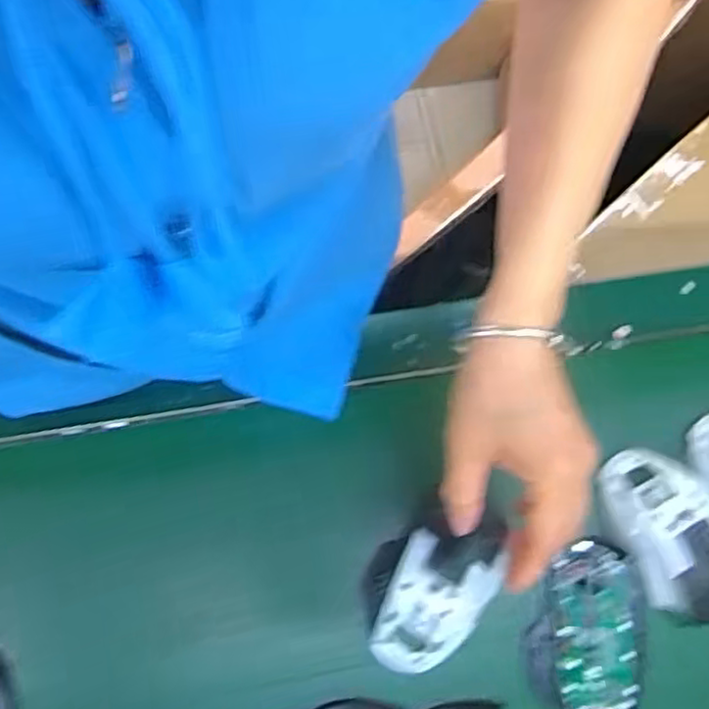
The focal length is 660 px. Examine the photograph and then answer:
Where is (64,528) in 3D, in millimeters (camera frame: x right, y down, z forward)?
(-205, 123, 468)

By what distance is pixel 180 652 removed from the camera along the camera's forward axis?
0.456m

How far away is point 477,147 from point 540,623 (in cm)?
46.0

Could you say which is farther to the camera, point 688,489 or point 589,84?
point 688,489

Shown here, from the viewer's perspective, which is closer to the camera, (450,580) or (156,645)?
(450,580)

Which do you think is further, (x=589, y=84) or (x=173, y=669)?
(x=173, y=669)

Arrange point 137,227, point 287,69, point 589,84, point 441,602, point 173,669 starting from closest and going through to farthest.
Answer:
point 287,69 < point 137,227 < point 589,84 < point 441,602 < point 173,669

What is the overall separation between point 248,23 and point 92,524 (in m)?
0.403

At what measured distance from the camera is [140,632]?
454mm

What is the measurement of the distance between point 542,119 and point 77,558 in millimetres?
407

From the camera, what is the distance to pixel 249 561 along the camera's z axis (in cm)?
48.8

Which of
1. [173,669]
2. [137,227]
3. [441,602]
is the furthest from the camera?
[173,669]

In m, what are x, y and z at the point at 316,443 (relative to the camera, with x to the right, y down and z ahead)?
(-0.029, 0.067, 0.502)

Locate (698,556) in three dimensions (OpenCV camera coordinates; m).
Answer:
(0.211, 0.124, 0.406)

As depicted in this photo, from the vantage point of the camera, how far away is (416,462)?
47.4cm

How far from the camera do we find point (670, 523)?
42.0cm

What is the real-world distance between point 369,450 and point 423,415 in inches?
1.99

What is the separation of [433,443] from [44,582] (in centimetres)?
28.1

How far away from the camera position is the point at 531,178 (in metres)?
0.336

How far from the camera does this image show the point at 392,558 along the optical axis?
0.420 meters

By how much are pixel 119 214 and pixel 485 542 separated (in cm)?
31.0

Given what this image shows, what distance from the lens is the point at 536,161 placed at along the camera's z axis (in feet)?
1.096

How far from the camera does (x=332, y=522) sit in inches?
19.29
